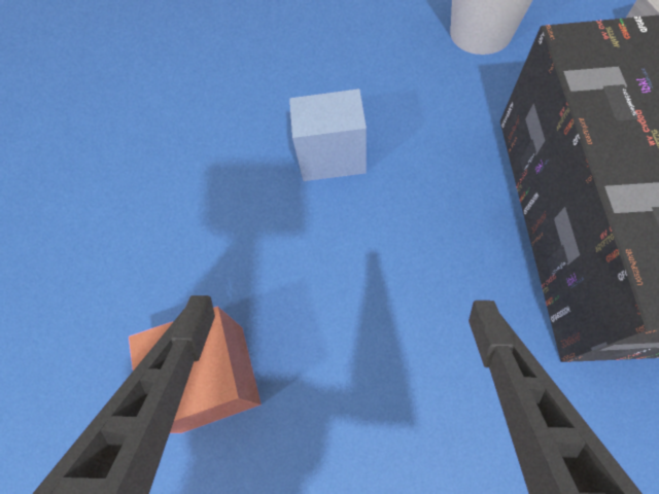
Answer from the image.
Less than 100 mm from the camera: is that where the block at (330,134) is?
no
Pick the nearer of the spot at pixel (91,293) and the spot at pixel (318,470). Use a full sentence.
The spot at pixel (91,293) and the spot at pixel (318,470) differ in depth, and the closer of them is the spot at pixel (318,470).
Report the depth value at the spot at pixel (217,261). Use a full sentence.
The depth of the spot at pixel (217,261) is 280 mm.
Could you check which is nearer to the camera, the spot at pixel (197,407) or the spot at pixel (24,442)? Use a full sentence.
The nearer to the camera, of the spot at pixel (197,407) and the spot at pixel (24,442), is the spot at pixel (197,407).
Can you tell how far the spot at pixel (255,445) is from the camera? Use a full sentence.
By my estimate, the spot at pixel (255,445) is 232 mm from the camera.
